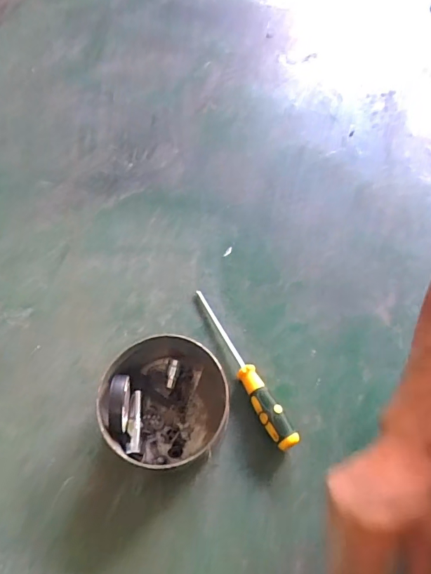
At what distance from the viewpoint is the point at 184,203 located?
0.712 meters

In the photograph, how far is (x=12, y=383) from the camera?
0.578m

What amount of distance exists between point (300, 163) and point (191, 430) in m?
0.484

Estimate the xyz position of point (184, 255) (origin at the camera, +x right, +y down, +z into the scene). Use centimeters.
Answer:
(-4.9, -5.1, 67.1)

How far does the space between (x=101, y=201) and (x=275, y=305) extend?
1.192ft

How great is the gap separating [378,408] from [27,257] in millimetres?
580

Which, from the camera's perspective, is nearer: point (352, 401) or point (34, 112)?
point (352, 401)

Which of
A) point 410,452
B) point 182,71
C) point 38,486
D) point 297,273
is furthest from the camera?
point 182,71

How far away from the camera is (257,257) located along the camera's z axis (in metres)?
0.652

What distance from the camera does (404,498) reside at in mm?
308

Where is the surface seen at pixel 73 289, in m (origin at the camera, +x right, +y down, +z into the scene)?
(-0.219, 0.004, 0.647)

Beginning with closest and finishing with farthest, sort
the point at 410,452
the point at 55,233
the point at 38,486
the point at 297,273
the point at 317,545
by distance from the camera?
the point at 410,452 < the point at 317,545 < the point at 38,486 < the point at 297,273 < the point at 55,233

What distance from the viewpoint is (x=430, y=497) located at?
31.1 centimetres

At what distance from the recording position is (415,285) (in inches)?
24.01

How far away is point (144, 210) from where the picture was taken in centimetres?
72.0

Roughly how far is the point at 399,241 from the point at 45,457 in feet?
1.942

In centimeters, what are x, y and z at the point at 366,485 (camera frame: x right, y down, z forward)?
(11.4, 15.0, 31.6)

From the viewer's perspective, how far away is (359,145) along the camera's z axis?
0.762 meters

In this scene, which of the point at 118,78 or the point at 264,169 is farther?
the point at 118,78

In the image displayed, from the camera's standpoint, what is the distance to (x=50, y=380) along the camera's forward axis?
576 millimetres

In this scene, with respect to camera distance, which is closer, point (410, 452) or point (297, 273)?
point (410, 452)

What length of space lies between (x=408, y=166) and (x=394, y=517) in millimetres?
610

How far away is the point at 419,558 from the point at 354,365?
280mm
